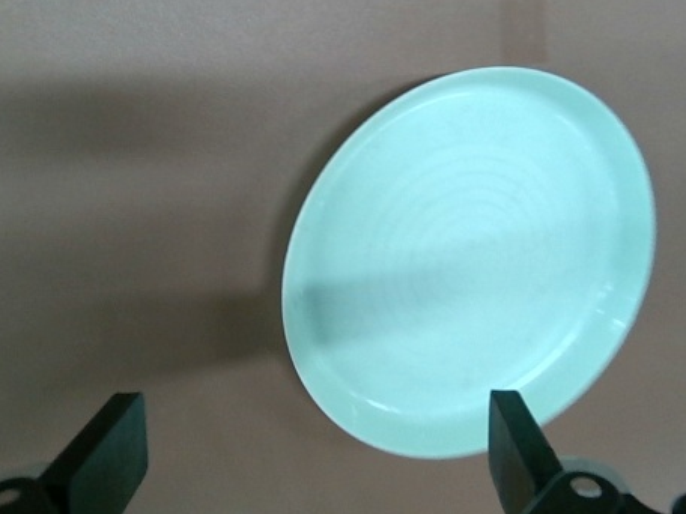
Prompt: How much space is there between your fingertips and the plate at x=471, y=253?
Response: 12.9 cm

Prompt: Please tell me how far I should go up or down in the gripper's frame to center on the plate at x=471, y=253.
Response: up 2.0 cm

